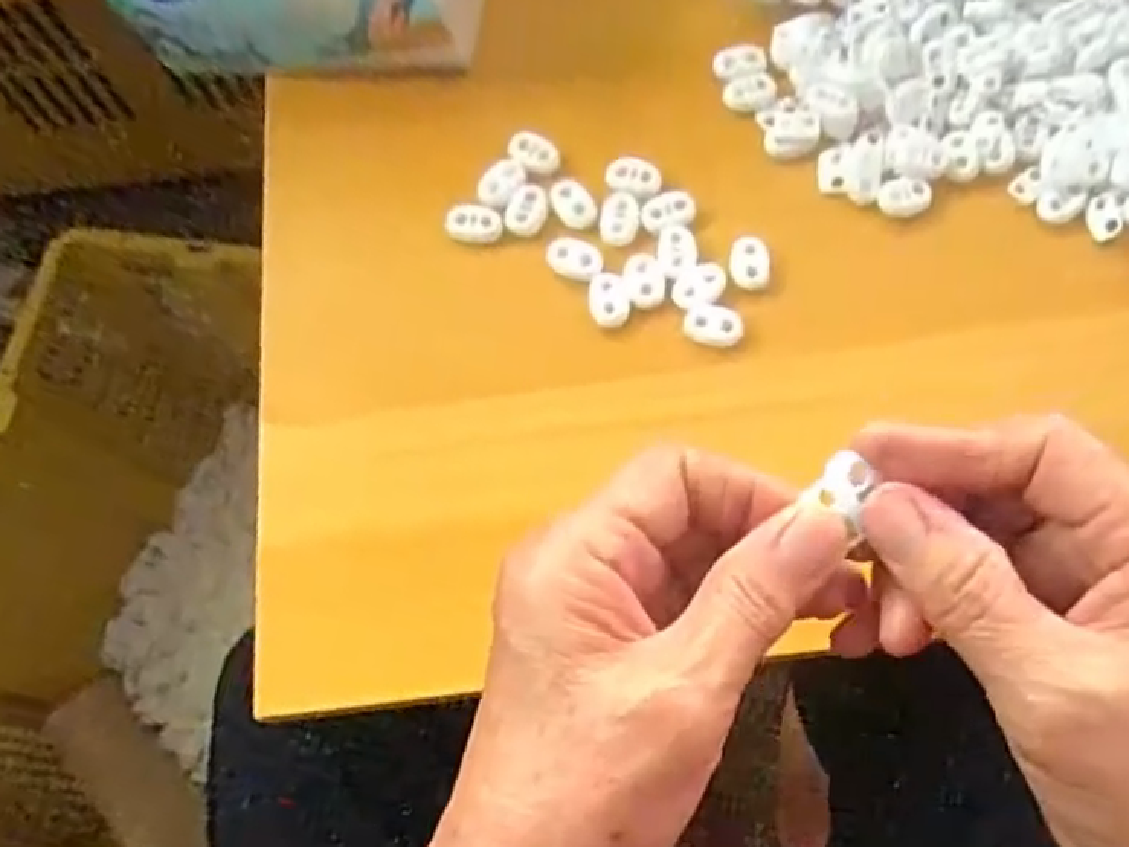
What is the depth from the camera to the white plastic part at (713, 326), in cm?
39.0
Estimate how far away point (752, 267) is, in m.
0.397
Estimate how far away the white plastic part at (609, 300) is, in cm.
39.5
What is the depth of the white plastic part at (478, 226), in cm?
40.7
